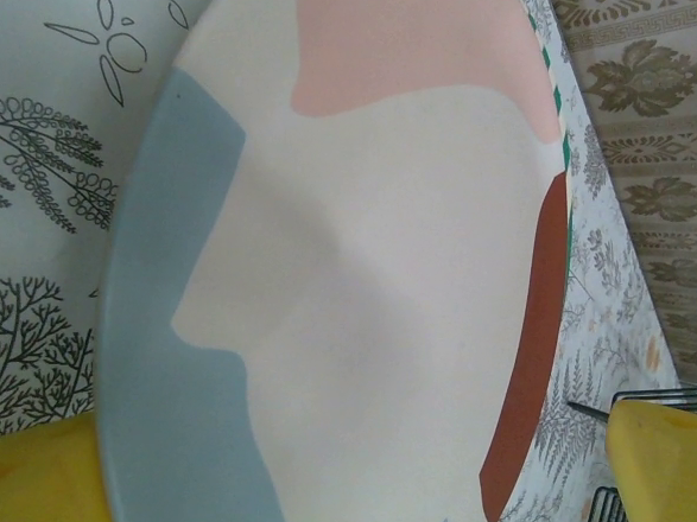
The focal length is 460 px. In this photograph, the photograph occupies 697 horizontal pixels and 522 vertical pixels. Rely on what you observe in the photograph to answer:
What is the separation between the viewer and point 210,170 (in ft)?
0.372

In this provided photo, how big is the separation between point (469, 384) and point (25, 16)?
0.201 m

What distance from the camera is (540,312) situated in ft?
0.836

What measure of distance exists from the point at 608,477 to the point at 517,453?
26.6cm

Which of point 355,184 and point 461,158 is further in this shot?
point 461,158

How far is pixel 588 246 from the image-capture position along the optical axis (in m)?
0.324

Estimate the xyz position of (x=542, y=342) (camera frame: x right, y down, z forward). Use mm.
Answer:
(109, 46, 257)

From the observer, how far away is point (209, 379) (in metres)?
0.117

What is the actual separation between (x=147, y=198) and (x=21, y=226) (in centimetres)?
2.4

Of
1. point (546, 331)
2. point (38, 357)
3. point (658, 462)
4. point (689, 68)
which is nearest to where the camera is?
point (658, 462)

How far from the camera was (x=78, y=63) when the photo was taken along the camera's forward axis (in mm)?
95

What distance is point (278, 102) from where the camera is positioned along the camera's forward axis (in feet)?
0.412

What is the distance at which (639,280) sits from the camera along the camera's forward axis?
441 millimetres

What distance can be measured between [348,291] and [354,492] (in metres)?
0.072

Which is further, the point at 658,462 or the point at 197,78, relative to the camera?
the point at 197,78

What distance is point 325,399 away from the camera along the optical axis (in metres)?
0.150

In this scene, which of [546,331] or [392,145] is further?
[546,331]

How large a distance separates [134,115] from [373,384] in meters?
0.115

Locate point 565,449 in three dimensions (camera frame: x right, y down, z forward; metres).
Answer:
(0.161, 0.139, 0.336)

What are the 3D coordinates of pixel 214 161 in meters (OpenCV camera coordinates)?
(-0.033, -0.024, 0.114)

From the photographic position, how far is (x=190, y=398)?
11.2 cm

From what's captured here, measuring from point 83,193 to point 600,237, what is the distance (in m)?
0.346

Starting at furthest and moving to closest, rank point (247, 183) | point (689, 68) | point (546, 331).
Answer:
point (689, 68) → point (546, 331) → point (247, 183)
